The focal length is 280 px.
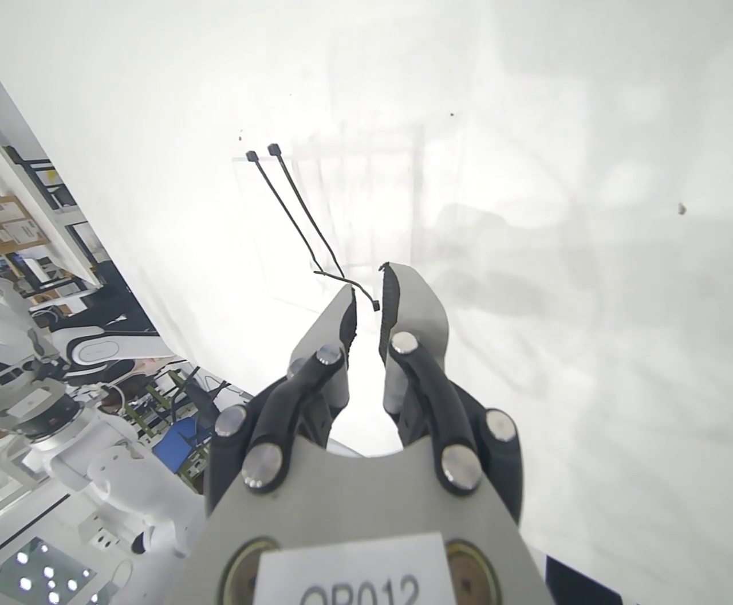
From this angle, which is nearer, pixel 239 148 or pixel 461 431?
pixel 461 431

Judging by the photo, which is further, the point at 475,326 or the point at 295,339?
the point at 295,339

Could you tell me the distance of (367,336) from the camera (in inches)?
8.48

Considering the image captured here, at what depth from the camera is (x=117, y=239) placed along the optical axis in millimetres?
447

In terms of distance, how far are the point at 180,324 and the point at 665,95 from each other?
24.76 inches

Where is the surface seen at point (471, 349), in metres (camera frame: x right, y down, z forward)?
(0.066, 0.039, 0.167)

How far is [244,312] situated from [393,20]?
30.5 cm

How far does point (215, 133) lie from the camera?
0.20m

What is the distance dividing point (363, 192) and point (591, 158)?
106 mm

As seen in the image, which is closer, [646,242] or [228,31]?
[646,242]

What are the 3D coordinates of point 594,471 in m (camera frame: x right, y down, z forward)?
(0.139, 0.114, 0.160)

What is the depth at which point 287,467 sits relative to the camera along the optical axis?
0.197 ft

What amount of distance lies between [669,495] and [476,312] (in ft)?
0.47

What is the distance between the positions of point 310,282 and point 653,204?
0.664ft

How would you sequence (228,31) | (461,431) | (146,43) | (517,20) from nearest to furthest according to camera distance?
1. (461,431)
2. (517,20)
3. (228,31)
4. (146,43)

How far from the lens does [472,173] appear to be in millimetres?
122

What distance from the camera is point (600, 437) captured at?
0.15 m

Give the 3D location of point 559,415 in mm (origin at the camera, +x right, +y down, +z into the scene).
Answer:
(114, 77, 156)

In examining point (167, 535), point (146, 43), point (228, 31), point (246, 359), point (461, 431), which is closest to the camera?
point (461, 431)

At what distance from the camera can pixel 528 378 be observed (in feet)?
0.51

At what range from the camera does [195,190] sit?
0.821 feet

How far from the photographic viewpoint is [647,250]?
10.2cm

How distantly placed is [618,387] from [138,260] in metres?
0.62
